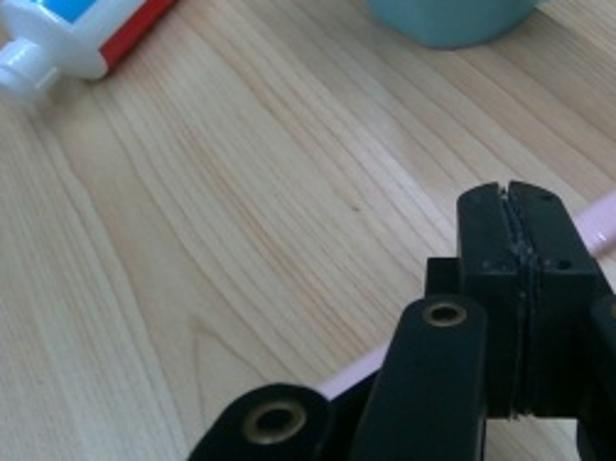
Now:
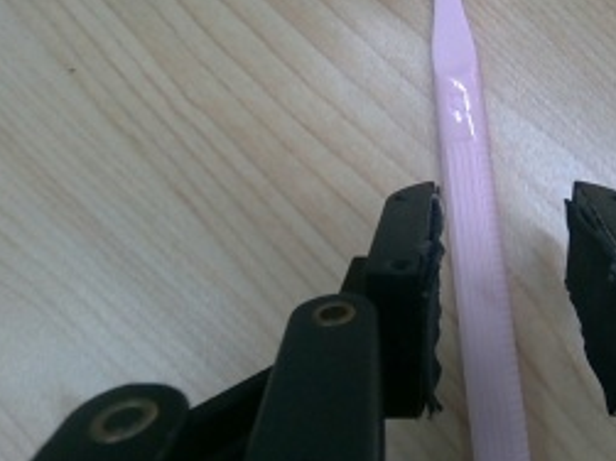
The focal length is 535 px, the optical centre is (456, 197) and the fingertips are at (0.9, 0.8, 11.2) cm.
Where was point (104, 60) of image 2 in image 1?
[387, 201]
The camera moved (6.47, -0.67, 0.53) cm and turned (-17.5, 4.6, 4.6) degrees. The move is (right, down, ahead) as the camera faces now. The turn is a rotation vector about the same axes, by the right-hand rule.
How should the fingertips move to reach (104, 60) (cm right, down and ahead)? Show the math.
Match in image 1: (387, 201)
Lens distortion: small
With the camera's turn undone = (387, 201) rotated by (17.5, -4.6, -4.6) degrees = (332, 39)
Disparity in x = 332 - 104 = 228 px
Pixels from centre = 332 - 456 = -124 px
Depth = (focal length · move right - pixels from centre · move ahead) / disparity = (535 · 6.47 - (-124) · 0.53) / 228 = (3461.45 - (-65.72)) / 228 = 3527.17 / 228 = 15.5 cm
Right of the camera = (x - centre x) · depth / focal length = (104 - 456) · 15.5 / 535 = -10.2 cm
Down from the camera = (y - centre y) · depth / focal length = (60 - 197) · 15.5 / 535 = -4.0 cm
From the fingertips = (right, down, depth) - fingertips = (-10.2, -4.0, 15.5) - (0.9, 0.8, 11.2) = (-11.1, -4.8, 4.3) cm
Between the fingers? no
